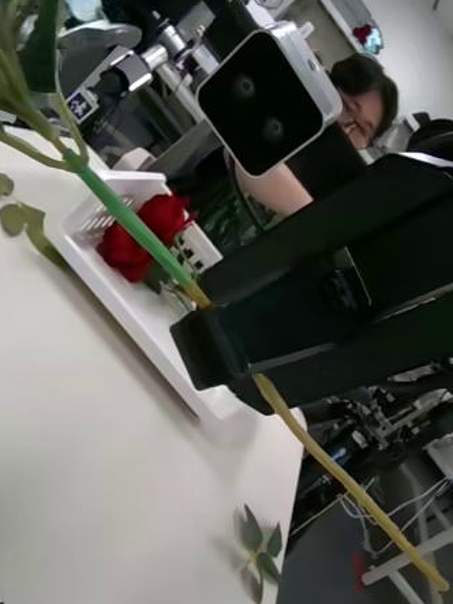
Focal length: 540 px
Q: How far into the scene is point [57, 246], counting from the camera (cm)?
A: Around 68.6 centimetres.
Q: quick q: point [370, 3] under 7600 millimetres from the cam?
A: Yep.
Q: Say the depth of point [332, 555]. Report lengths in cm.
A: It's 246.6 centimetres away.
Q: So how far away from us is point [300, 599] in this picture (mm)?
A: Depth: 2025 millimetres.
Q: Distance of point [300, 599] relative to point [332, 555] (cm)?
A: Somewhere around 49.2 centimetres.
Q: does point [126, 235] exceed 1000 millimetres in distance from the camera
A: Nope.
